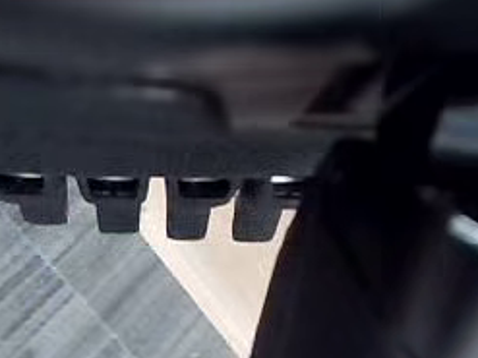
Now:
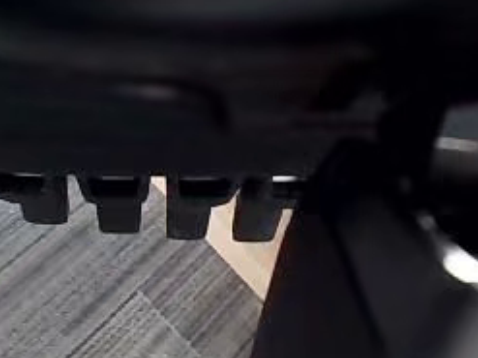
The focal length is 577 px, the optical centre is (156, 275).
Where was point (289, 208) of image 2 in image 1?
on the gripper
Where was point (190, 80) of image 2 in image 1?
on the gripper
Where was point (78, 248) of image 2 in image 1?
out of view
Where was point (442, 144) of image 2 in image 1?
on the gripper
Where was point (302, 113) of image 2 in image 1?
on the gripper
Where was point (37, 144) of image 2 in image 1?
on the gripper
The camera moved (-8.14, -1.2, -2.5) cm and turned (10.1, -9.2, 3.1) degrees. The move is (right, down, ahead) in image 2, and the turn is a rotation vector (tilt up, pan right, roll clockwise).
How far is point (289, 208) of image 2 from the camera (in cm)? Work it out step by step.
Match in image 1: it moves with the camera, so can't triangulate
Depth by eye ~ 12.0 cm
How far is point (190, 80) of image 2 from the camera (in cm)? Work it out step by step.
Match in image 1: it moves with the camera, so can't triangulate
Depth by eye ~ 5.1 cm
